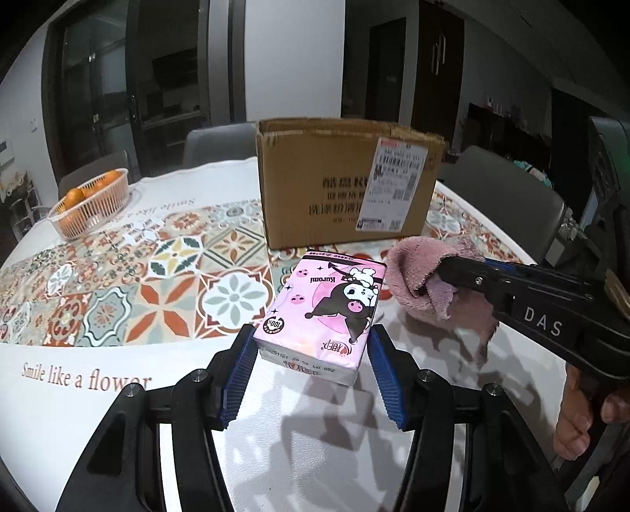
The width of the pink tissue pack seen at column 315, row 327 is 52 millimeters.
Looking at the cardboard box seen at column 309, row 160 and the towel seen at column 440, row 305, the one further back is the cardboard box.
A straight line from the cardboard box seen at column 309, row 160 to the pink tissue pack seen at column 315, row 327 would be 189 millimeters long.
